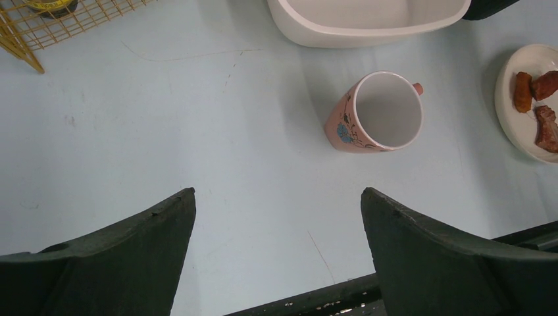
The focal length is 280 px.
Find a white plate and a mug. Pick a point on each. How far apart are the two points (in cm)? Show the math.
White plate: pixel (533, 59), depth ≈ 47.1 cm
Mug: pixel (374, 121), depth ≈ 35.6 cm
Difference in the image plane ≈ 32.9 cm
Depth difference = 47.1 − 35.6 = 11.5 cm
Total distance = √(difference in the image plane² + depth difference²) = √(32.9² + 11.5²) = 34.9 cm
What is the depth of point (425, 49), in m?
0.43
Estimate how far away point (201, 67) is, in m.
0.34
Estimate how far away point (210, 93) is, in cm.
34.3
